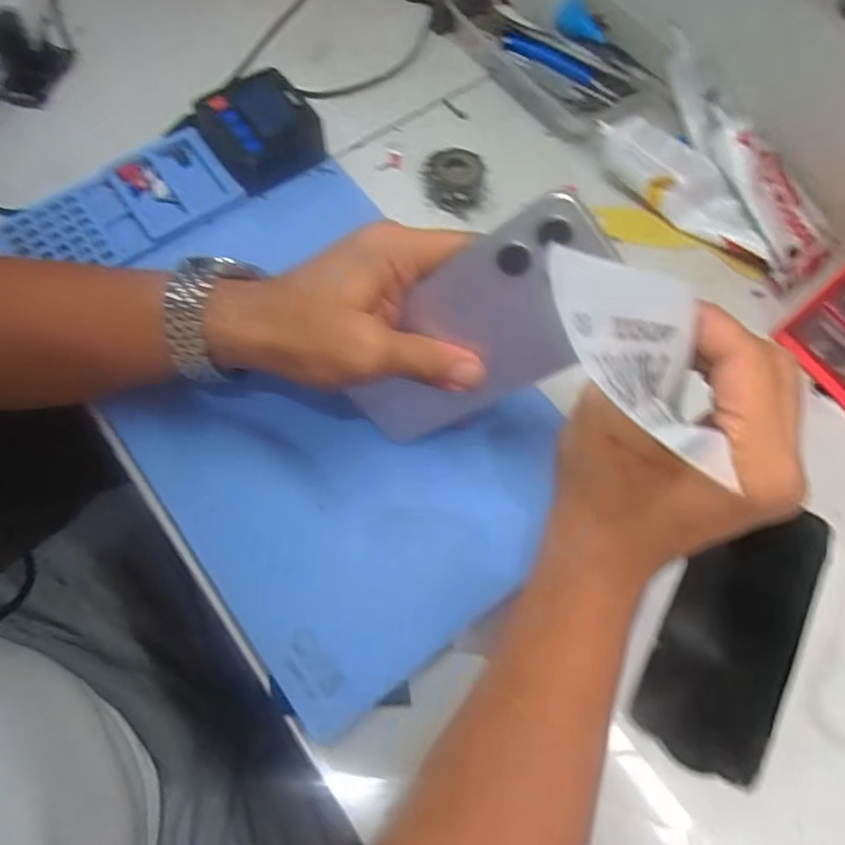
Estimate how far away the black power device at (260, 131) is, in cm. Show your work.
Endpoints: (215, 154), (310, 105)
Physical span ~ 7.6 cm
Apparent span = sqrt((310 - 215)**2 + (154 - 105)**2) = 107 px
Focal length ~ 650 px
Depth = focal length * physical span / apparent span = 650 * 7.6 / 107 = 46.2 cm
